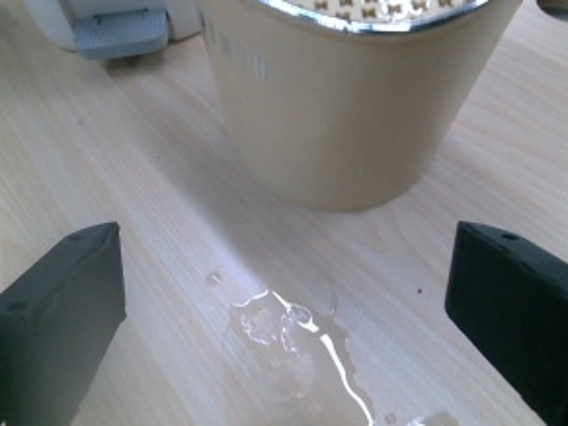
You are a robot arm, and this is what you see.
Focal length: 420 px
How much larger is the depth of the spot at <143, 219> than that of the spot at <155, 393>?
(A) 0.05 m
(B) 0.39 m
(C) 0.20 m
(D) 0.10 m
A

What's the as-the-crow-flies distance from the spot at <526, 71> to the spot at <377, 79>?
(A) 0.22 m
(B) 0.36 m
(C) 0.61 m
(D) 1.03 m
A

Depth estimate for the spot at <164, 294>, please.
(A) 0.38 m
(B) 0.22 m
B

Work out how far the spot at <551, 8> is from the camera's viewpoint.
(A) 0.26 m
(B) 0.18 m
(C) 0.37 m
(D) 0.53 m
C

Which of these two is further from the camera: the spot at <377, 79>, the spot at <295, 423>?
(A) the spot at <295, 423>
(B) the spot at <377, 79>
A

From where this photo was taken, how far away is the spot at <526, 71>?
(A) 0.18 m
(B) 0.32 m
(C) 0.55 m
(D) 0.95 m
B

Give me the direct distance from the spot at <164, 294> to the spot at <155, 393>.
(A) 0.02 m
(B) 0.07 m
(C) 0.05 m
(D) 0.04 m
C

